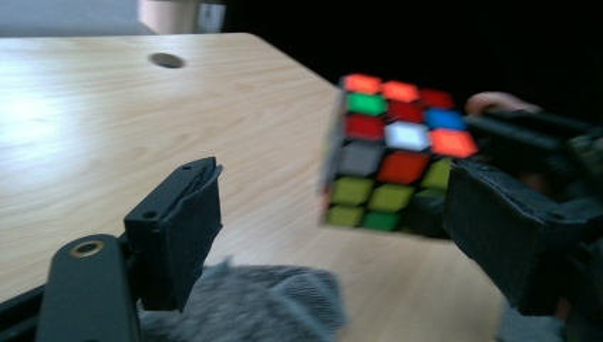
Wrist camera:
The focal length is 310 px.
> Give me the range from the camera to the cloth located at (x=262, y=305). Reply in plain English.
About 19.1 centimeters.
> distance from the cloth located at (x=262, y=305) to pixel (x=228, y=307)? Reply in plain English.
Looks like 2.1 centimeters.
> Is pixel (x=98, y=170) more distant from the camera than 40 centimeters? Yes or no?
no
